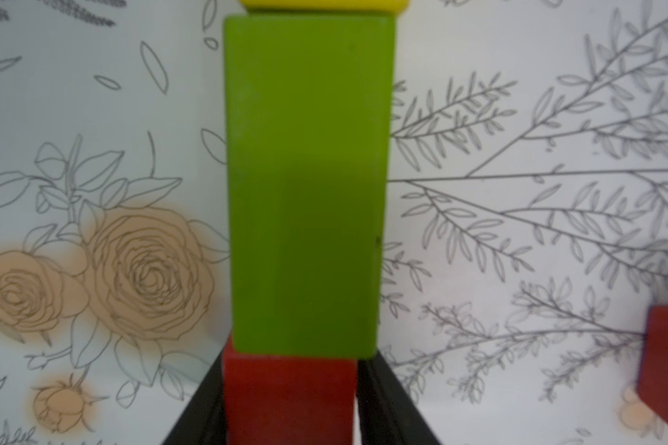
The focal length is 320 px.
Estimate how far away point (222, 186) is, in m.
0.089
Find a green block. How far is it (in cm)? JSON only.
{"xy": [309, 65], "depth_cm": 5.4}
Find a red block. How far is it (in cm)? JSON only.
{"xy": [287, 396], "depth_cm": 7.4}
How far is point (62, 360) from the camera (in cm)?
10.3
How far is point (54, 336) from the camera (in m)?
0.101
